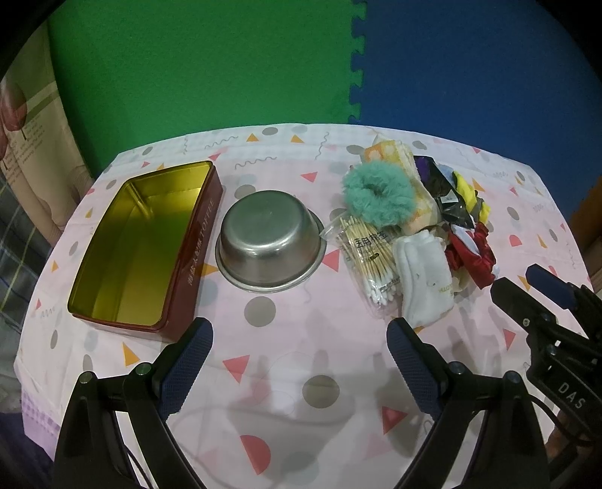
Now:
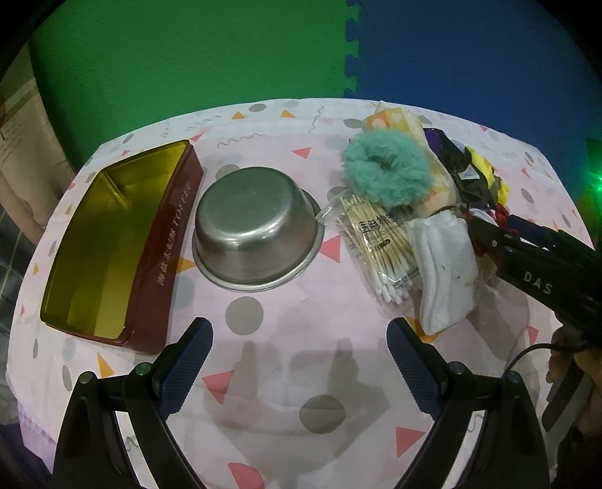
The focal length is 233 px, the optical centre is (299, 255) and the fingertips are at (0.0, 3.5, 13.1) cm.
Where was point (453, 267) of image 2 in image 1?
[428, 276]
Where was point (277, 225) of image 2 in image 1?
[288, 240]
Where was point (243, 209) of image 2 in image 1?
[262, 226]
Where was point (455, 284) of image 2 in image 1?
[430, 289]
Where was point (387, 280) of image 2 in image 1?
[375, 285]
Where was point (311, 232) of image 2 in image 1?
[315, 246]
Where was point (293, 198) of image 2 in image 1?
[302, 219]
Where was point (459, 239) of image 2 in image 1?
[434, 254]
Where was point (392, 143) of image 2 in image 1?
[384, 174]
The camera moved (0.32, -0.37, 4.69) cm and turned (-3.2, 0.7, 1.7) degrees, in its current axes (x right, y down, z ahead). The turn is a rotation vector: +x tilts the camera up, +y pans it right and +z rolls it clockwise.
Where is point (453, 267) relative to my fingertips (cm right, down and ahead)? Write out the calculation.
Match in image 1: (428, 276)
Lens distortion: too large to triangulate
Estimated depth ≈ 14.5 cm
Right of the camera ≈ 11.4 cm
Down from the camera ≈ 0.9 cm
Offset = (right, down, depth) − fingertips = (11.4, 0.9, 14.5) − (0.0, 3.5, 13.1) = (11.4, -2.6, 1.4) cm
Between the fingers? no
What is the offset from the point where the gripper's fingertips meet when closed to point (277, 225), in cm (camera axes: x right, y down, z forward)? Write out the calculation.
Match in image 1: (288, 240)
Lens distortion: small
With the camera's turn undone = (288, 240) rotated by (3.2, -0.7, -1.7) degrees = (284, 227)
Disparity in x = 284 − 277 = 7 px, too small to triangulate
Estimated depth ≈ 17.2 cm
Right of the camera = (x − centre x) × depth / focal length = (277 − 299) × 17.2 / 233 = -1.6 cm
Down from the camera = (y − centre y) × depth / focal length = (225 − 255) × 17.2 / 233 = -2.2 cm
Offset = (right, down, depth) − fingertips = (-1.6, -2.2, 17.2) − (0.0, 3.5, 13.1) = (-1.6, -5.7, 4.1) cm
Between the fingers? no
